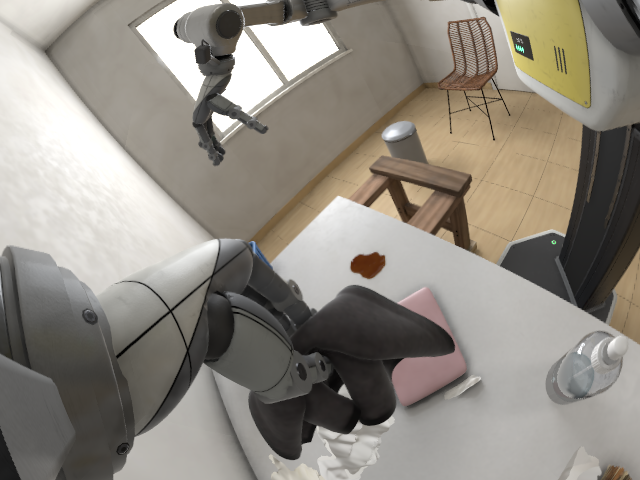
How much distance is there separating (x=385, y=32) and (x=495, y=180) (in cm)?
209.8

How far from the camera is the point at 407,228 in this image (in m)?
0.495

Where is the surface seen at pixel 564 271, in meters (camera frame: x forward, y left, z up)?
(0.617, -0.865, -0.112)

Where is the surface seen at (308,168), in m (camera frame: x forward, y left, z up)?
(2.325, 0.106, 0.662)

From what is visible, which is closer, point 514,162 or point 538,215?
point 538,215

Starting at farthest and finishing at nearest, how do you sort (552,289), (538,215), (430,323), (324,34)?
1. (324,34)
2. (538,215)
3. (552,289)
4. (430,323)

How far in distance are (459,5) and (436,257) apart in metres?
2.709

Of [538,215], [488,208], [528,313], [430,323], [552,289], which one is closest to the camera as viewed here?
[430,323]

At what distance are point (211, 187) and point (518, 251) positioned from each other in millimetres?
2048

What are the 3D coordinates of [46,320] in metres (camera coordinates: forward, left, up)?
(0.025, 0.047, -0.014)

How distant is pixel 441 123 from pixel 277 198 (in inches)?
66.12

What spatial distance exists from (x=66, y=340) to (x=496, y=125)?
2401mm

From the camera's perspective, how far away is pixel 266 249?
7.150 ft

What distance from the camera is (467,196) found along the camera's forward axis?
1.406 m

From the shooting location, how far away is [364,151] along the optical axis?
2388mm

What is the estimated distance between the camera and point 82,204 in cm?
51.4

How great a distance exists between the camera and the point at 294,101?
2003 mm

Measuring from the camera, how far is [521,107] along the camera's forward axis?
1.591 m

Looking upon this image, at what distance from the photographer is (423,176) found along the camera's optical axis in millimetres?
983

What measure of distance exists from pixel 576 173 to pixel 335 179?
6.466 feet

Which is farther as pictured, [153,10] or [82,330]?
[153,10]

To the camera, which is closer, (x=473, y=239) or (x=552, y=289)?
(x=552, y=289)

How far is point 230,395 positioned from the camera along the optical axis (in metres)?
0.447
